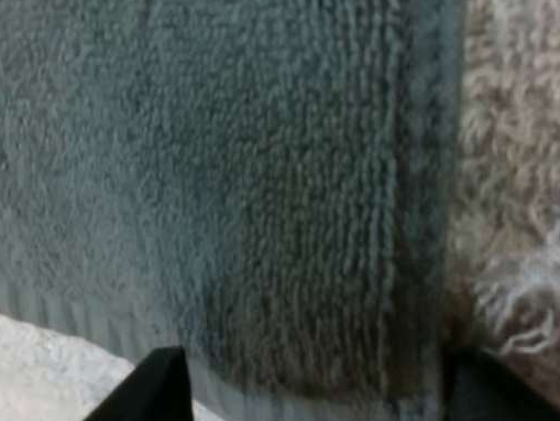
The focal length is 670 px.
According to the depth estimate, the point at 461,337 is 11.2 cm from the camera.
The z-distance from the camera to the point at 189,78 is 11.7 cm.
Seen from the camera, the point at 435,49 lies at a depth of 9.4 cm.
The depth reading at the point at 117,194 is 14.1 cm.
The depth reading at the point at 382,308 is 11.4 cm.
